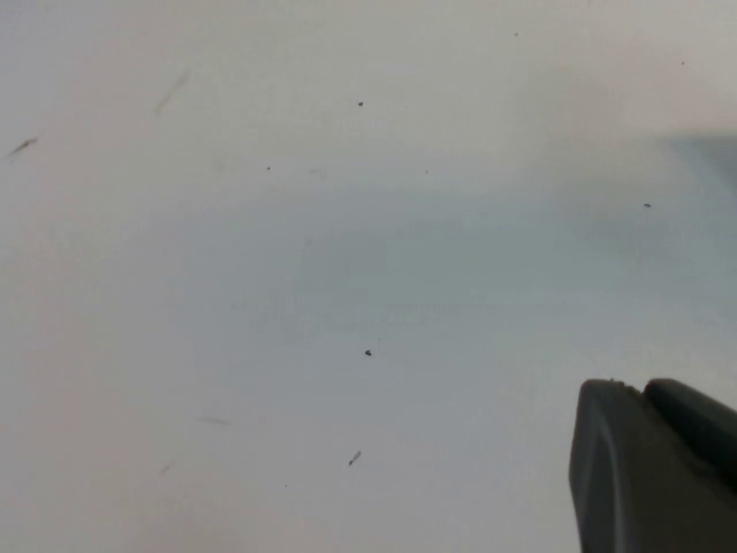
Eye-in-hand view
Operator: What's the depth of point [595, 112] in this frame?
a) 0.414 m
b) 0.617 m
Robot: a
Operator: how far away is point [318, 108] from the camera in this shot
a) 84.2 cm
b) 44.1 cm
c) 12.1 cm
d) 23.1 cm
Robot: b
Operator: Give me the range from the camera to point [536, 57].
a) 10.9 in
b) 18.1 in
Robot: b
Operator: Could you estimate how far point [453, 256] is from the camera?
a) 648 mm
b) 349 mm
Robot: b
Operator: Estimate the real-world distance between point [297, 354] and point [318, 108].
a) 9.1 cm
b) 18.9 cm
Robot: b
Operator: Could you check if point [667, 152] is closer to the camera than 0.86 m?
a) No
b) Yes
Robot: b
